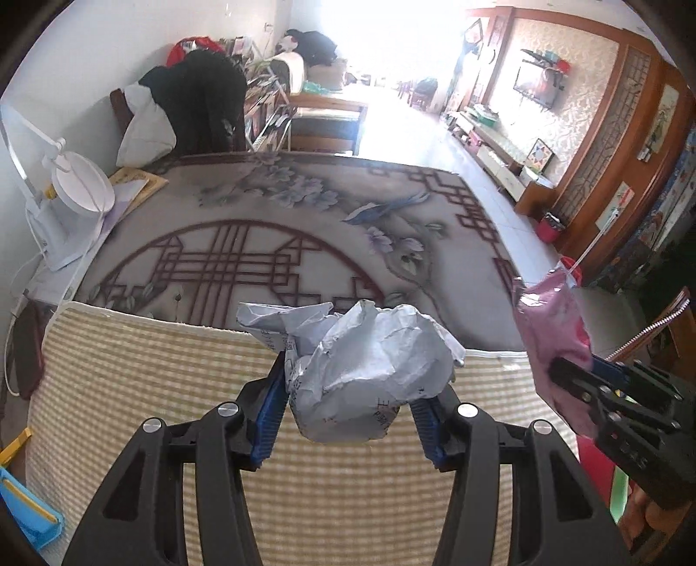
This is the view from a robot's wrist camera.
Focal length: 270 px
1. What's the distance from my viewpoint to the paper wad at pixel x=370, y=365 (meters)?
0.082 meters
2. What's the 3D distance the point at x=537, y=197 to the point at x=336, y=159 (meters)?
2.321 meters
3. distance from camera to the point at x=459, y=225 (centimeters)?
43.1 centimeters
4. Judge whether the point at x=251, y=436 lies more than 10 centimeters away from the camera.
nope
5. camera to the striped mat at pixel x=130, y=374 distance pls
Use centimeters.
20.4 centimeters
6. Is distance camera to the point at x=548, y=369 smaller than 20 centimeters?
yep
